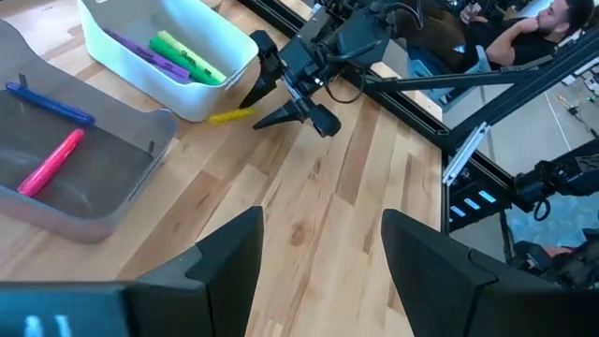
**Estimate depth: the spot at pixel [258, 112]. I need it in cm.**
The camera is 49.0 cm from the spot at pixel [258, 112].

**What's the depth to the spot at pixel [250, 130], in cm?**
Maybe 46.1 cm.

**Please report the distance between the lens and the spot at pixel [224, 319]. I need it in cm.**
Estimated at 6.5 cm.

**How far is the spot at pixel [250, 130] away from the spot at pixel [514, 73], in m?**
Roughly 0.499 m.

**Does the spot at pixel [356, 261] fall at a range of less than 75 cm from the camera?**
yes

